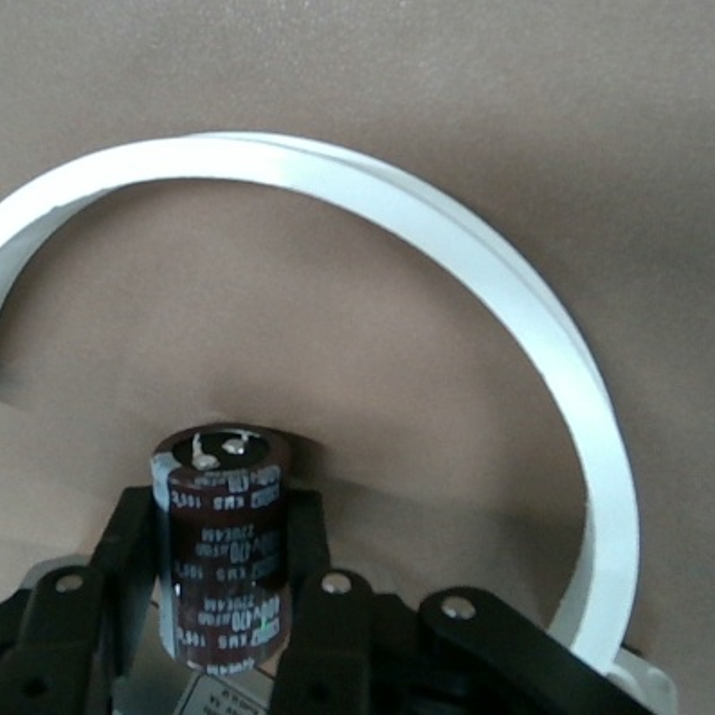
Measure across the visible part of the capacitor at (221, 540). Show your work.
True size ≈ 5.4 cm
Endpoints: (220, 423), (223, 676)
Apparent size = √((223 - 220)² + (676 - 423)²) = 253 px
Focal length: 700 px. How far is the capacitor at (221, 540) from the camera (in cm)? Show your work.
Depth = focal length · true size / apparent size = 700 · 5.4 / 253 = 14.9 cm
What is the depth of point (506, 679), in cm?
9.3
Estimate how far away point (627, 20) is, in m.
0.120
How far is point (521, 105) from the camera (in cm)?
12.9
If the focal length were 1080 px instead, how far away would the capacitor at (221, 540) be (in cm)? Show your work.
Depth = focal length · true size / apparent size = 1080 · 5.4 / 253 = 23.1 cm
